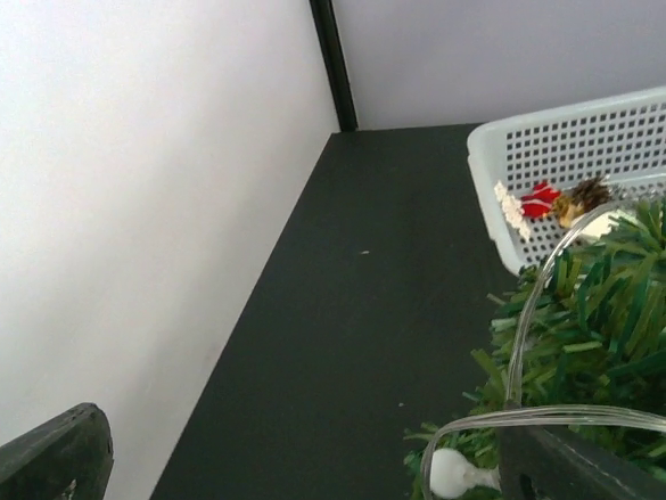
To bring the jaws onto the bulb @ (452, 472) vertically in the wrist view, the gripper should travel 2.1 inches down.
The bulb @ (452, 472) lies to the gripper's right.
